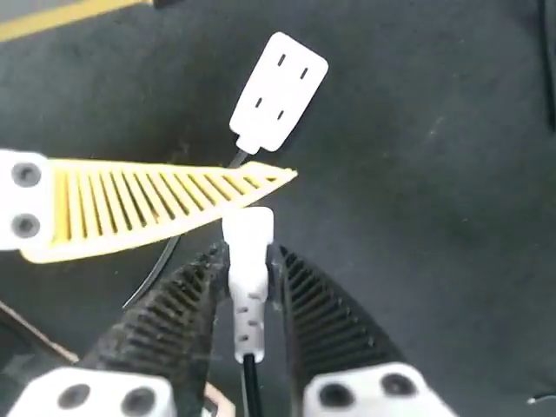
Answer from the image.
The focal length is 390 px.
### Is the plug at (x=248, y=233) or is the point at (x=548, y=115) the farther one from the camera?
The point at (x=548, y=115)

### From the camera, how far is the point at (x=426, y=259)?
24.4 centimeters

### Depth of the point at (x=82, y=102) from the viewer?
20.8 centimeters

### Please compare the point at (x=102, y=121) and the point at (x=367, y=367) and say which is nearer to the camera.
The point at (x=367, y=367)

### If I'm looking through this camera, how far away is the point at (x=380, y=162)?
22.1 centimeters

